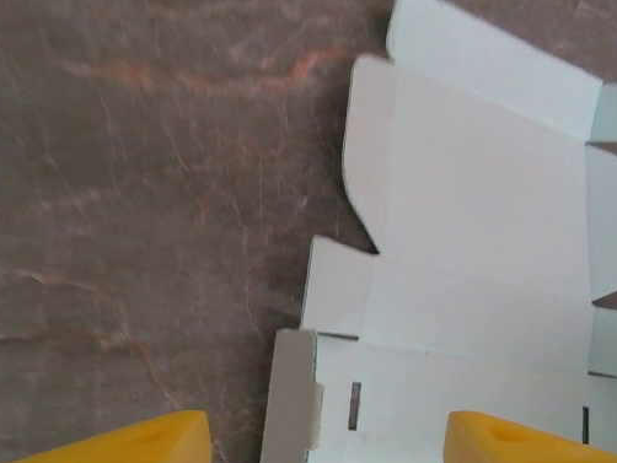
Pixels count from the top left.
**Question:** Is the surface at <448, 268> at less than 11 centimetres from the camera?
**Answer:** nope

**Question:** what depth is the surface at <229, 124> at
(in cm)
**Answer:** Maybe 20.7 centimetres.

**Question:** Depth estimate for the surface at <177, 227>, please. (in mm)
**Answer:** Around 190 millimetres.

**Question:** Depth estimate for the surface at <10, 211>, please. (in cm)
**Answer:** Looks like 16.9 centimetres.

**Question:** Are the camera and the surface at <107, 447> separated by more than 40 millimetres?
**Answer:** yep

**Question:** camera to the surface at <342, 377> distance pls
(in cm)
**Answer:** 20.4 centimetres, roughly.

